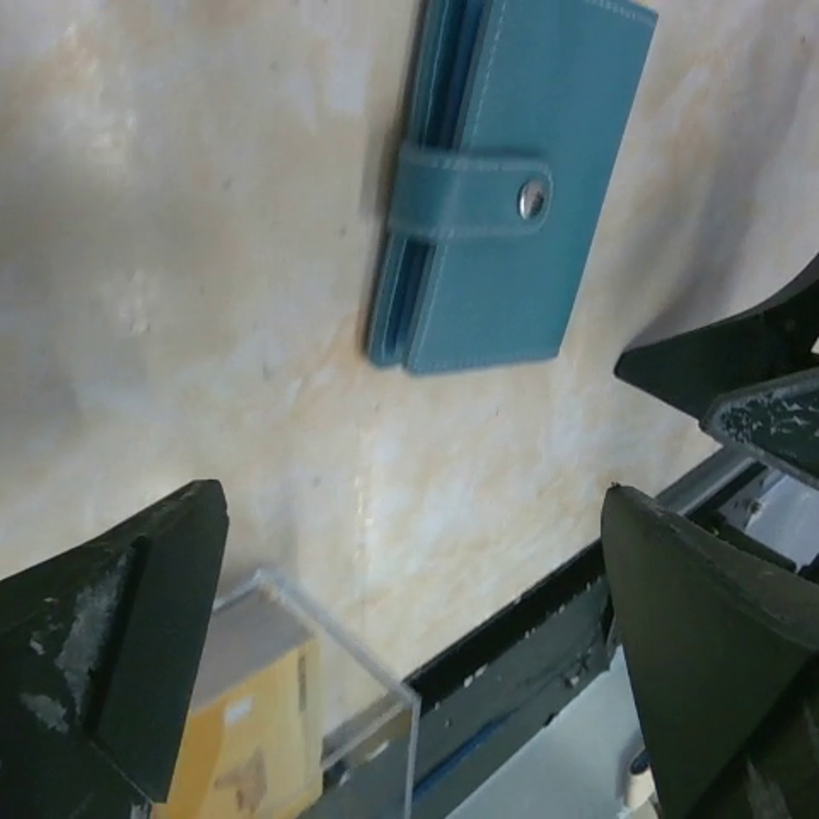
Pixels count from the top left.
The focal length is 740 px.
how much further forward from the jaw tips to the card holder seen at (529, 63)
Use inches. roughly 4 in
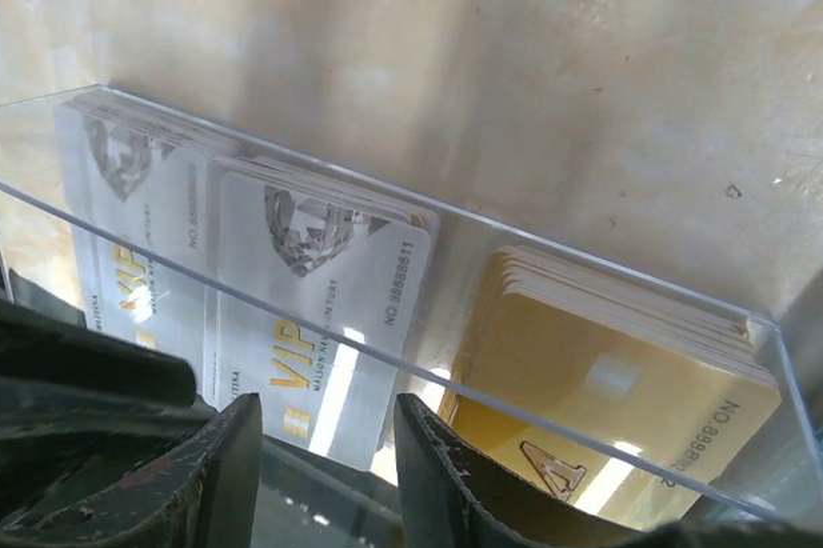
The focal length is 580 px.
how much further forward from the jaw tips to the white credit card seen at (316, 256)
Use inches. roughly 1 in
